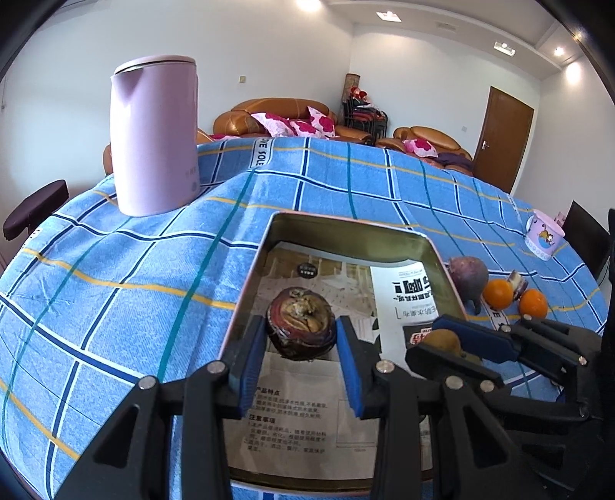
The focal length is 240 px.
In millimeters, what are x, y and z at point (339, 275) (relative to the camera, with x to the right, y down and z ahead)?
(36, 12, 214)

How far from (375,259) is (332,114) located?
371.3 centimetres

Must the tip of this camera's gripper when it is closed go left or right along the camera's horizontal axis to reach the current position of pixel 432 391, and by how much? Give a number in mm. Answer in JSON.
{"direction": "right", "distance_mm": 47}

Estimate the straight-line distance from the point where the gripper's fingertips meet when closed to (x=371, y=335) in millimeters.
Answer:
68

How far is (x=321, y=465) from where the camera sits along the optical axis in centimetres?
9.4

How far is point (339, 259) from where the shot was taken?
0.748 feet

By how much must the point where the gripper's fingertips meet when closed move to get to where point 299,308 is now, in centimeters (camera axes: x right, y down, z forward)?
(0.0, -1.3, -1.7)

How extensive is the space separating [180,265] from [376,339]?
0.18 m

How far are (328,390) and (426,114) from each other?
4.44 meters

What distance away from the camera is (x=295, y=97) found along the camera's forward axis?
107.04 inches

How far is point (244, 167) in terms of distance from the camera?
36.7 centimetres

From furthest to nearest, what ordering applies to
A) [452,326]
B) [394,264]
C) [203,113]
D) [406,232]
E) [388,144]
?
1. [388,144]
2. [203,113]
3. [394,264]
4. [406,232]
5. [452,326]

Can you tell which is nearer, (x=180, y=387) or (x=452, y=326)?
(x=180, y=387)

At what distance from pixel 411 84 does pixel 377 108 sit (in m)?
0.84

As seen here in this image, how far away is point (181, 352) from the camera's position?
13.7 centimetres

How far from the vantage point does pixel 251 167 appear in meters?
0.36

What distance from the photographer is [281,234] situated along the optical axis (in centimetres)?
22.1

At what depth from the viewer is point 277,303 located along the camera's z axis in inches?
4.66

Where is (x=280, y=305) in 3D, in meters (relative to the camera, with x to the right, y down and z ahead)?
(-0.010, 0.021, 0.116)

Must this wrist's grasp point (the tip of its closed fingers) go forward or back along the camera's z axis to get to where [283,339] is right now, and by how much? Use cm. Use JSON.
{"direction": "back", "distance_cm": 2.3}

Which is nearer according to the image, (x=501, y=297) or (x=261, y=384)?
(x=261, y=384)

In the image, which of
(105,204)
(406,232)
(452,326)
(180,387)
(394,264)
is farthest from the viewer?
(105,204)

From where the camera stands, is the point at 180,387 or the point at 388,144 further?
the point at 388,144

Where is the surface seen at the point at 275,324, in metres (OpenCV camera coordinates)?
(-0.012, 0.030, 0.111)

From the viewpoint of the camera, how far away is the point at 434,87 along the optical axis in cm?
265.1

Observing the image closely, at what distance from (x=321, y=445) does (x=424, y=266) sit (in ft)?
0.58

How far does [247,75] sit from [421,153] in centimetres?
246.1
